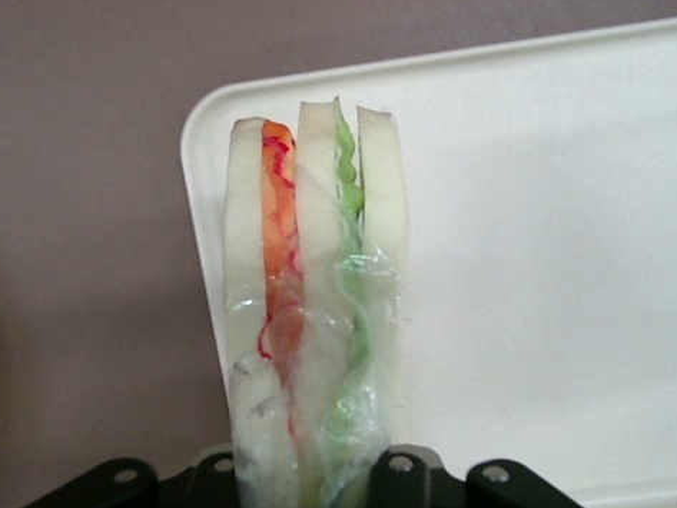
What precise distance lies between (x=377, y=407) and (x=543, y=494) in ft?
0.128

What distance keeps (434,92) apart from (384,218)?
0.506 feet

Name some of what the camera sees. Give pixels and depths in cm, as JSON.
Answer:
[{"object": "tray", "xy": [596, 266], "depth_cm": 28.9}, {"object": "sandwich", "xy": [317, 322], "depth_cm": 13.1}]

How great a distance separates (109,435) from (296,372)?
0.828 feet

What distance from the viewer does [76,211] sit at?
31.0 centimetres

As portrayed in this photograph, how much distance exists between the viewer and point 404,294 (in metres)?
0.299

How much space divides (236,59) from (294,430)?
0.223 m

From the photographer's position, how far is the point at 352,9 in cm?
27.9

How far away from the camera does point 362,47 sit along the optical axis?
282mm

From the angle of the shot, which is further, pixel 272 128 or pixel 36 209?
pixel 36 209

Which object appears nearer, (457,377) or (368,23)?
(368,23)

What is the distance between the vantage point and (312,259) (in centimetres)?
14.0

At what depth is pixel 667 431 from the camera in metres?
0.300

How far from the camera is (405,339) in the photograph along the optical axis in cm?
30.3

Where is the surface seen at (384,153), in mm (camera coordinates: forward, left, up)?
(167, -14, 30)

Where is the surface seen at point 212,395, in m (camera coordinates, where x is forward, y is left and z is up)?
(0.321, 0.071, -0.080)

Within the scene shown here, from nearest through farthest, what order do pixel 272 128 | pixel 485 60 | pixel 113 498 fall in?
pixel 113 498 → pixel 272 128 → pixel 485 60

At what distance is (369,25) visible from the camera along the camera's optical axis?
27.9cm
